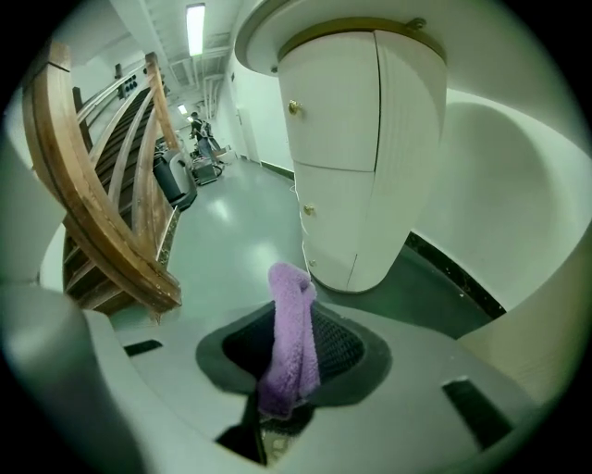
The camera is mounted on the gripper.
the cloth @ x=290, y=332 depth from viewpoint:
3.1 inches
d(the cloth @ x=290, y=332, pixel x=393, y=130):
10.9 inches
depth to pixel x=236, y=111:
89.8 inches
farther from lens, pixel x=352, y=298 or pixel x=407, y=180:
pixel x=352, y=298
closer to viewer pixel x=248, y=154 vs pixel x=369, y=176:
pixel x=369, y=176
